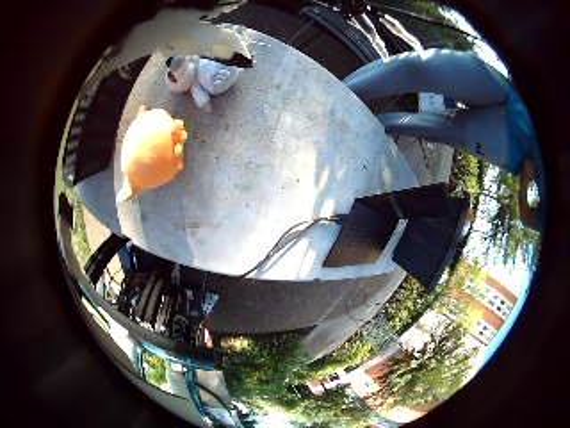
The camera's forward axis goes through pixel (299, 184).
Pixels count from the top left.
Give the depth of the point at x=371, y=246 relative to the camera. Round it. Around 0.47 m.
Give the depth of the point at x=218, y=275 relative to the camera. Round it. Around 0.80 m.
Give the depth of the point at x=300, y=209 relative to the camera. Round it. Around 0.32 m.
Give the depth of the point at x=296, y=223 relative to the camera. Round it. Around 0.33 m.
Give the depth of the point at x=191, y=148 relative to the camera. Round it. Around 0.20 m.
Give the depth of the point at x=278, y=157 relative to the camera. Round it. Around 0.27 m.
